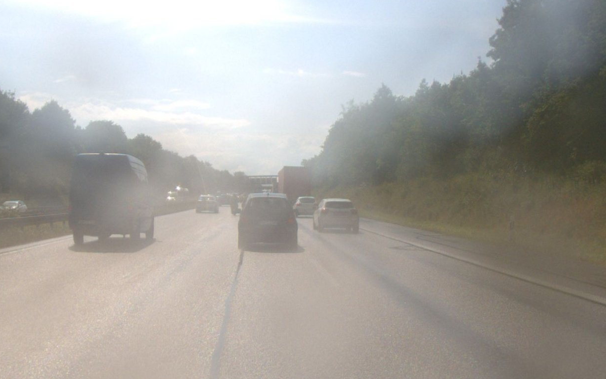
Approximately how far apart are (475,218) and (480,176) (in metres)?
10.6

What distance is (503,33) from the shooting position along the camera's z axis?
4990cm

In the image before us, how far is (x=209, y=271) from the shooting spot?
52.1 feet

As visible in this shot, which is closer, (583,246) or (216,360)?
(216,360)

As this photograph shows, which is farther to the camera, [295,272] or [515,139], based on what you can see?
[515,139]

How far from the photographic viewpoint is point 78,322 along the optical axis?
31.0 ft

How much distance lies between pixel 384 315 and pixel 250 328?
2011 mm

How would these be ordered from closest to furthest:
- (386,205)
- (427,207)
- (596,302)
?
1. (596,302)
2. (427,207)
3. (386,205)

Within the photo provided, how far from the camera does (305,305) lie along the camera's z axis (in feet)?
36.5

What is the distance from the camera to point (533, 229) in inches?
1299

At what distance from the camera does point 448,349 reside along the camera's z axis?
26.4ft

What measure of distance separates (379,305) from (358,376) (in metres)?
4.57

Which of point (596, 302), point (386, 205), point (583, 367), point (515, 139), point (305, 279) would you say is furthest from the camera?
point (386, 205)

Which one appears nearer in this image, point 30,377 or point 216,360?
point 30,377

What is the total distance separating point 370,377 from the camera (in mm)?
6718

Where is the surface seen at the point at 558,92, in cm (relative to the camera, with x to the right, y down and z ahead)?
(1303, -471, 4145)

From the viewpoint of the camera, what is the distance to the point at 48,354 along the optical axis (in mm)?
7414

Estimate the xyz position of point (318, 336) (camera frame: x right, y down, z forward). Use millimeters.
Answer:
(164, 1497, 8588)

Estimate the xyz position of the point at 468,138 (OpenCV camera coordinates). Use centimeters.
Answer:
(1320, -390, 6468)

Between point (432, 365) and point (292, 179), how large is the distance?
6678 cm

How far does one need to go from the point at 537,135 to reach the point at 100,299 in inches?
1641

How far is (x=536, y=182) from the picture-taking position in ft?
132

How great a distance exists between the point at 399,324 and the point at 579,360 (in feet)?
8.37
